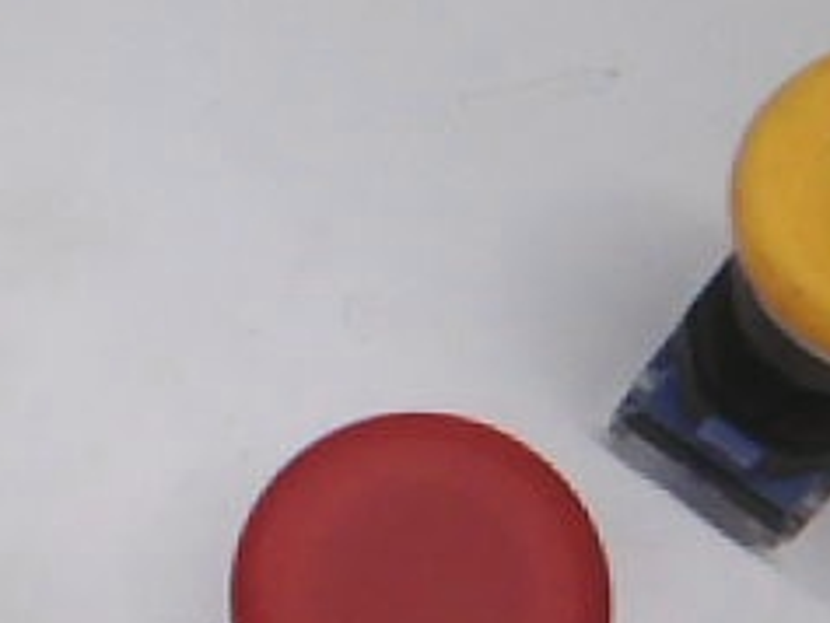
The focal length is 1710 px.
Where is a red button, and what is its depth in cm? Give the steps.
Pixel: (418, 589)
Endpoints: (232, 600), (607, 600)
Span in pixels = 607 − 232 = 375 px
Real span ≈ 3.8 cm
Depth = focal length × real span / span in pixels = 1710 × 3.8 / 375 = 17.3 cm
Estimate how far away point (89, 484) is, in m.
0.25
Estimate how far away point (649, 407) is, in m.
0.23
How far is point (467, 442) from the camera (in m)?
0.18
